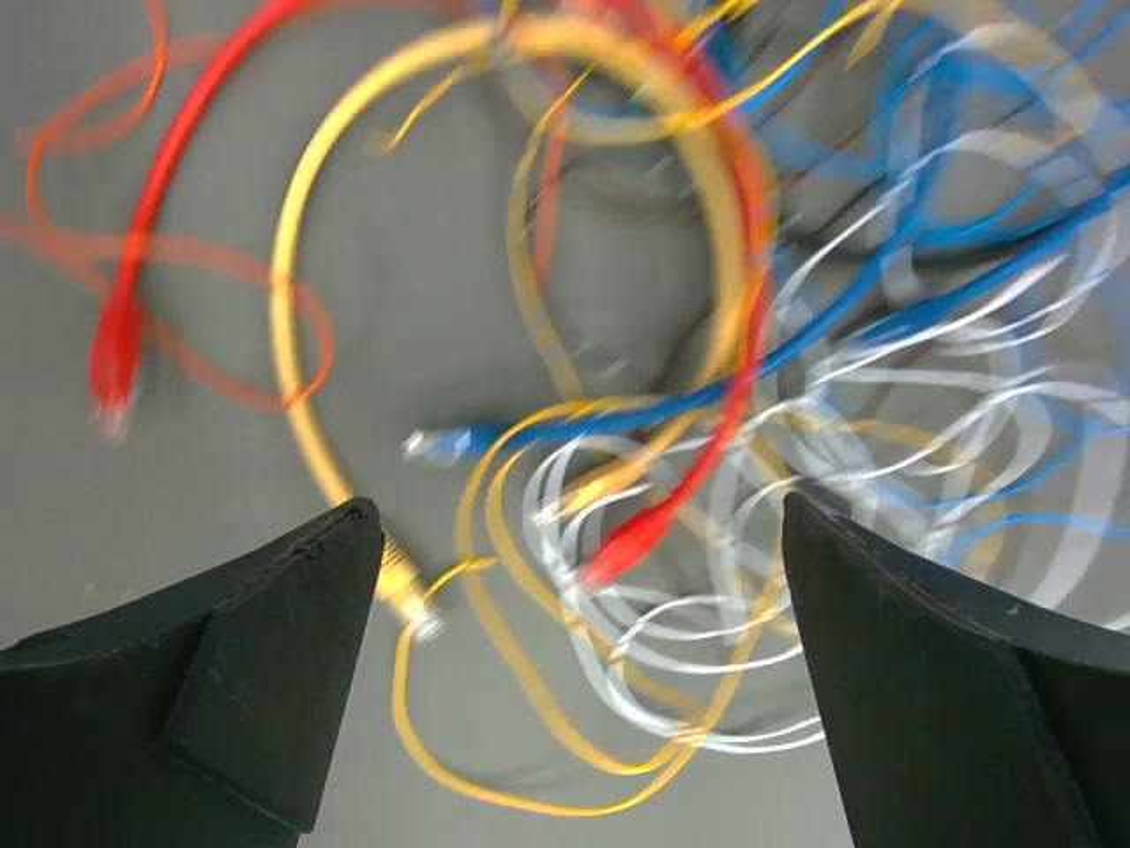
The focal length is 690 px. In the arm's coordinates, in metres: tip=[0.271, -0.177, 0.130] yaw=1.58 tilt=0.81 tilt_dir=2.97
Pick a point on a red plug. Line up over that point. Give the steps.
Red plug: pixel (638, 537)
Spot straight below the gripper: (528, 455)
Error right in the picture ≈ 0.038 m
Error up in the picture ≈ -0.029 m
Picture right, in the arm's axes = (cos(yaw), sin(yaw)) = (cos(1.58), sin(1.58)) = (-0.009, 1.000)
Picture up, in the arm's axes = (-sin(yaw), cos(yaw)) = (-1.000, -0.009)
Move = error right * picture right + error up * picture up = 0.038 * (-0.009, 1.000) + (-0.029) * (-1.000, -0.009) = (0.029, 0.038) m
Goal = tip + move = (0.271, -0.177) + (0.029, 0.038) = (0.300, -0.139) m
Distance to move = sqrt(0.029^2 + 0.038^2) = 0.048 m
Lined up already (within 0.02 m)? 0.048 >= 0.02, so no
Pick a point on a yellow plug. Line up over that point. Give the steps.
Yellow plug: pixel (398, 583)
Spot straight below the gripper: (528, 455)
Error right in the picture ≈ -0.048 m
Error up in the picture ≈ -0.046 m
Picture right, in the arm's axes = (cos(yaw), sin(yaw)) = (cos(1.58), sin(1.58)) = (-0.009, 1.000)
Picture up, in the arm's axes = (-sin(yaw), cos(yaw)) = (-1.000, -0.009)
Move = error right * picture right + error up * picture up = -0.048 * (-0.009, 1.000) + (-0.046) * (-1.000, -0.009) = (0.046, -0.048) m
Goal = tip + move = (0.271, -0.177) + (0.046, -0.048) = (0.317, -0.225) m
Distance to move = sqrt(0.046^2 + (-0.048)^2) = 0.066 m
Lined up already (within 0.02 m)? 0.066 >= 0.02, so no
